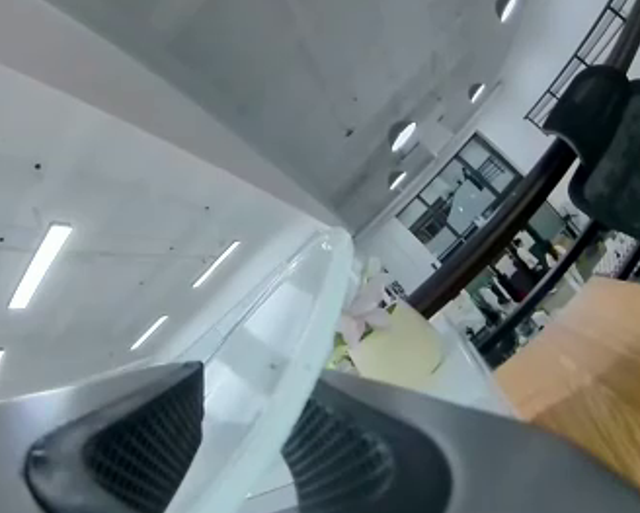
The z-distance from the camera to pixel column 133, row 157 is 2.27 m.
The z-distance from the camera to pixel column 16, row 78 is 1.07 m.
The z-distance from the camera to pixel column 340, row 127 is 3.48 m.
The z-distance from the camera to pixel column 473, row 147 is 5.77 m.
The z-distance from the camera to pixel column 365, row 238 is 6.52 m.
